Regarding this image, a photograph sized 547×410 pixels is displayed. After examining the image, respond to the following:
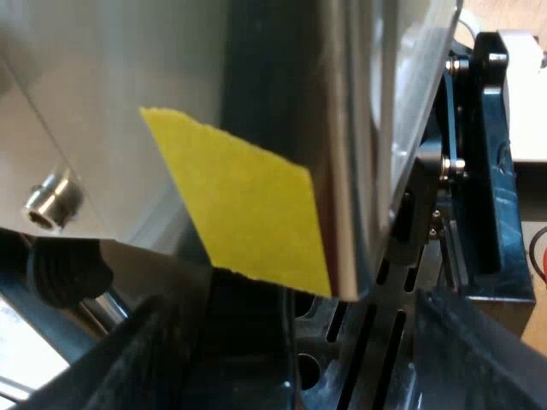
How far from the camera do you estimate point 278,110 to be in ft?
0.208

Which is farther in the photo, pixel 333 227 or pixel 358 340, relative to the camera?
pixel 358 340

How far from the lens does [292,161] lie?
6.5cm

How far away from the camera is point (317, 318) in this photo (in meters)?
0.279

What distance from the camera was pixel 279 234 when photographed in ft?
0.243

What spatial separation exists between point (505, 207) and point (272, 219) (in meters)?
0.080

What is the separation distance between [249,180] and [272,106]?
1.1 cm

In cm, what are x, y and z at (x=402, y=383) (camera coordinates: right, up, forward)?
(5.9, -8.0, 25.1)

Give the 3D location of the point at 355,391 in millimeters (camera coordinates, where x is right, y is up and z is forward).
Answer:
(36, -83, 250)

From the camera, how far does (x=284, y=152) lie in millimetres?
65

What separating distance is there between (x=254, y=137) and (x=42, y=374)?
267mm

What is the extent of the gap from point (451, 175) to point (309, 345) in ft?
0.493

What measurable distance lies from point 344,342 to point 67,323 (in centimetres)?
13.8

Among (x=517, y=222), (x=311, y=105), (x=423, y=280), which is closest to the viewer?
(x=311, y=105)

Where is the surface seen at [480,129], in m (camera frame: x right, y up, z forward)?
(0.056, 0.025, 0.145)

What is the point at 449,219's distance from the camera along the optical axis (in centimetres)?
14.3

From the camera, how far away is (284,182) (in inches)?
2.66

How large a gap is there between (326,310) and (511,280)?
165 millimetres

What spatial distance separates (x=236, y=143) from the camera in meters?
0.067

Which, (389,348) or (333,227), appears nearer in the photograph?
(333,227)

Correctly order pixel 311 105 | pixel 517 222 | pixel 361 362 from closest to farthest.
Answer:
pixel 311 105 → pixel 517 222 → pixel 361 362

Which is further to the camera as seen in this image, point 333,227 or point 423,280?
point 423,280

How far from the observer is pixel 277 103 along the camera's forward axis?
0.063 meters
